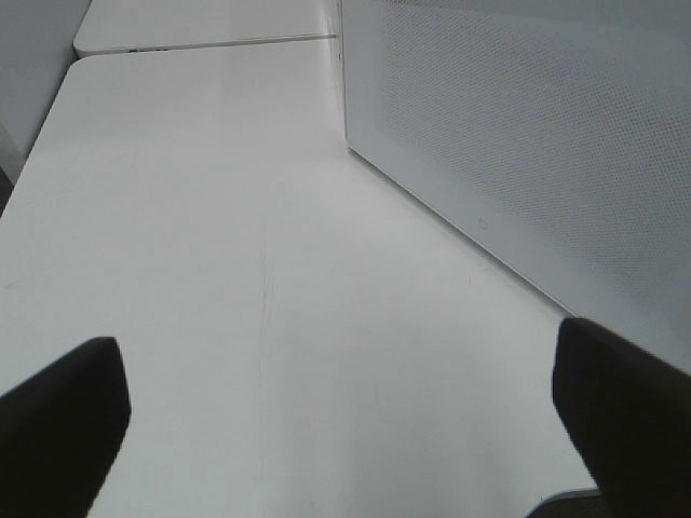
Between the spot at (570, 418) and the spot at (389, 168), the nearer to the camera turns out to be the spot at (570, 418).
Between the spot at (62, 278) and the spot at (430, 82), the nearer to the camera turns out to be the spot at (430, 82).
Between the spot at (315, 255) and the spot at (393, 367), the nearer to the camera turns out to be the spot at (393, 367).
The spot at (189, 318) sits 43.7 cm from the camera.
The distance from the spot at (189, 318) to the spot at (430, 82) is 26.7 cm.
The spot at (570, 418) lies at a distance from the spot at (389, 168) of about 41.4 cm.
